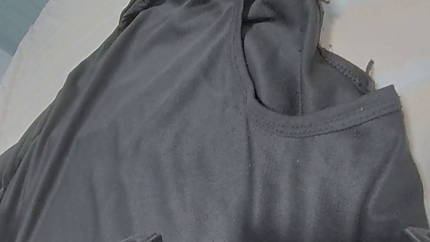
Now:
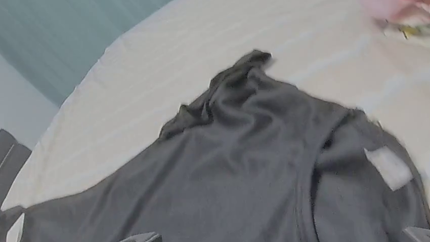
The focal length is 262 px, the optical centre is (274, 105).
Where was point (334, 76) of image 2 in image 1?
out of view
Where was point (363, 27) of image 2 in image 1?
out of view
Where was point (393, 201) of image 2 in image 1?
[285, 32]
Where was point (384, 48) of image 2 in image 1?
out of view
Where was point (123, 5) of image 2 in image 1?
out of view
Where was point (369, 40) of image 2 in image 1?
out of view
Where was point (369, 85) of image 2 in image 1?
out of view
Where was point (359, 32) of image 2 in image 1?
out of view
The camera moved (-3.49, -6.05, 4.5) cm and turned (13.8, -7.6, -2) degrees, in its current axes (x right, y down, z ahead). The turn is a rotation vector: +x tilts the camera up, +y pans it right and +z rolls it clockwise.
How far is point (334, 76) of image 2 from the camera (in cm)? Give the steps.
Same point in image 1: out of view, so can't triangulate
Depth by eye ≈ 25.2 cm
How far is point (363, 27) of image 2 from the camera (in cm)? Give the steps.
Same point in image 1: out of view, so can't triangulate
Depth by eye ≈ 28.2 cm
